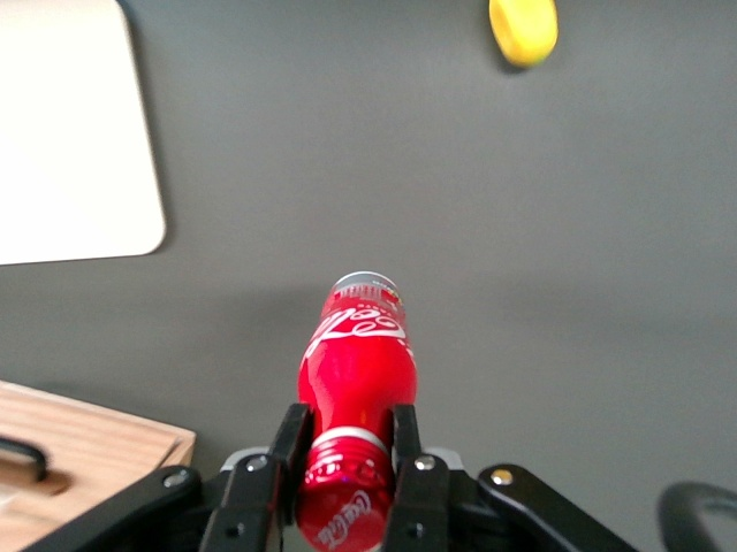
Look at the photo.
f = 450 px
the spot at (244, 300) distance from lens (cm): 47
bottle pixel: (355, 370)
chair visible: No
the spot at (301, 151) distance to camera (cm): 43
